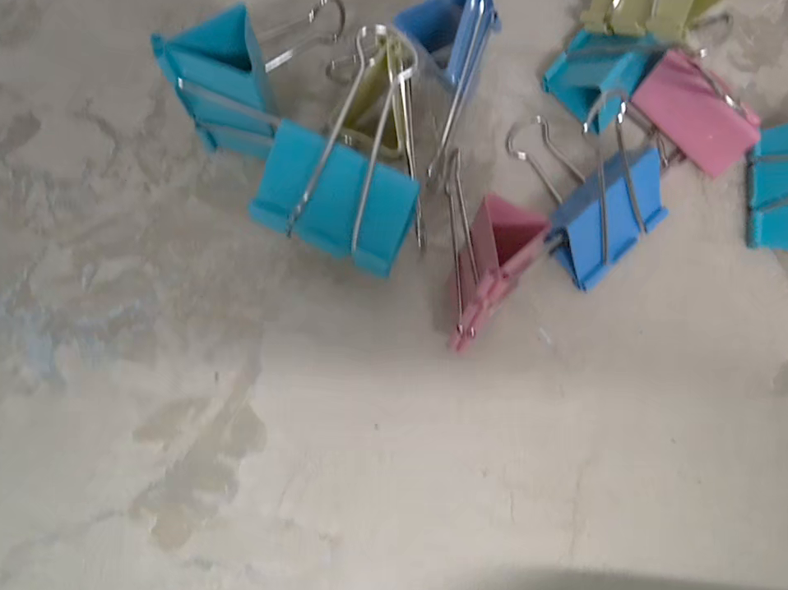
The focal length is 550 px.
Suppose the picture is reflected across a vertical line. Would the pink clip at (x=709, y=129) then sit to the right or left of the blue binder clip at (x=331, y=197)?
left
Measuring each object's horizontal distance from the right edge of the image, which is closer, the blue binder clip at (x=331, y=197) or the pink clip at (x=709, y=129)?
the pink clip
